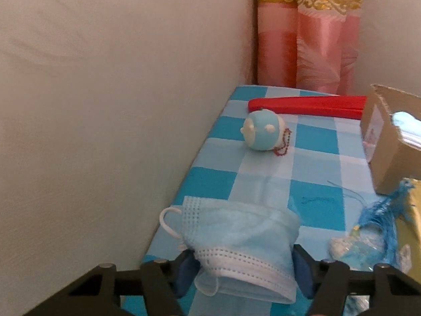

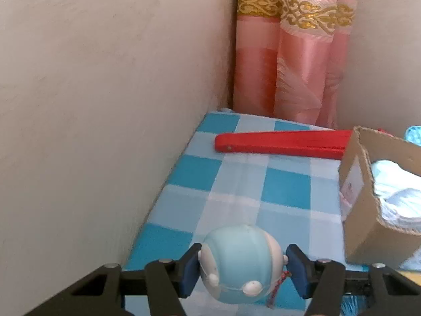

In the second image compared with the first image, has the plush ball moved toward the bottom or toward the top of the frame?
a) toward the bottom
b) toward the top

a

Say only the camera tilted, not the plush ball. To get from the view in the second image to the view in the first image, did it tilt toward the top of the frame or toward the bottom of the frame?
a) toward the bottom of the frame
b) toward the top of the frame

a

